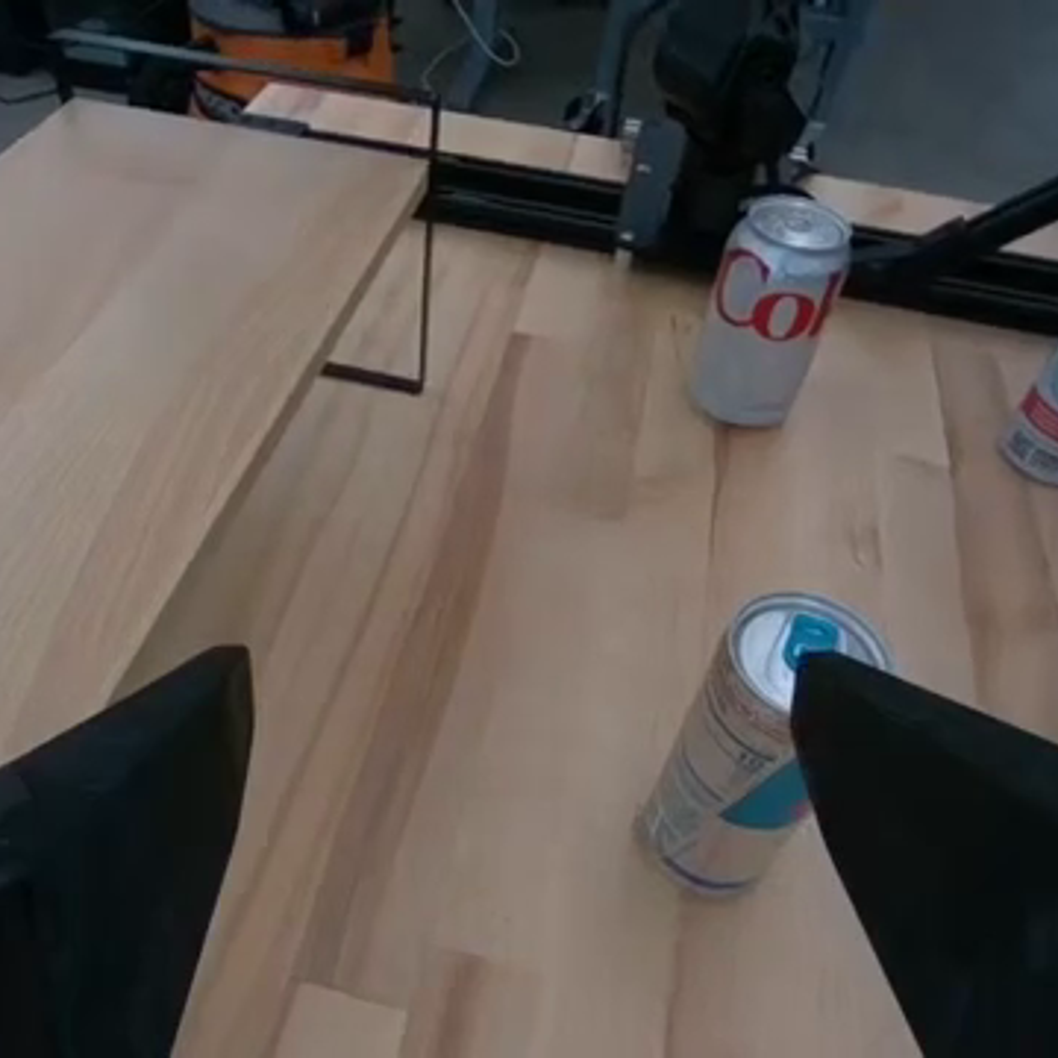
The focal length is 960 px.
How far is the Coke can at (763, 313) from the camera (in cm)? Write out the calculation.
Actual span ≈ 13.0 cm
Edges: (721, 421), (809, 200)
Span in the image = √((809 - 721)² + (421 - 200)²) = 238 px
Distance from the camera = focal length × actual span / span in the image = 960 × 13.0 / 238 = 52.4 cm
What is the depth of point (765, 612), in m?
0.311
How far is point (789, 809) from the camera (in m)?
0.319
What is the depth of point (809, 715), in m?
0.104
